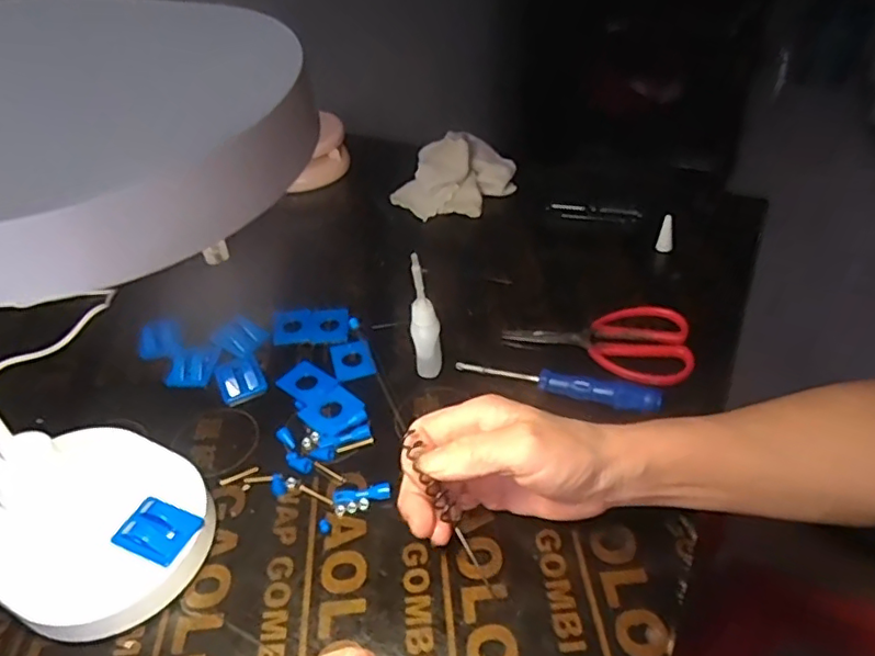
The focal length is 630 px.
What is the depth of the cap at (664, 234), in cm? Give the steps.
Edge pixels: (671, 215), (660, 253)
Real size: about 3.7 cm
Size in pixels = sqrt((671 - 660)^2 + (253 - 215)^2) = 40 px
Depth = focal length * real size / size in pixels = 630 * 3.7 / 40 = 58.3 cm
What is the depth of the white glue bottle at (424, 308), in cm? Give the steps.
Edge pixels: (415, 252), (422, 378)
Real size: about 9.3 cm
Size in pixels = sqrt((422 - 415)^2 + (378 - 252)^2) = 126 px
Depth = focal length * real size / size in pixels = 630 * 9.3 / 126 = 46.5 cm
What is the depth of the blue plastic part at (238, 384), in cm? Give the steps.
Edge pixels: (218, 389), (262, 371)
Real size: about 3.8 cm
Size in pixels = sqrt((262 - 218)^2 + (389 - 371)^2) = 48 px
Depth = focal length * real size / size in pixels = 630 * 3.8 / 48 = 49.9 cm
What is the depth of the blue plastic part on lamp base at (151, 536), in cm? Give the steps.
Edge pixels: (111, 541), (204, 521)
Real size: about 5.6 cm
Size in pixels = sqrt((204 - 111)^2 + (541 - 521)^2) = 95 px
Depth = focal length * real size / size in pixels = 630 * 5.6 / 95 = 37.1 cm
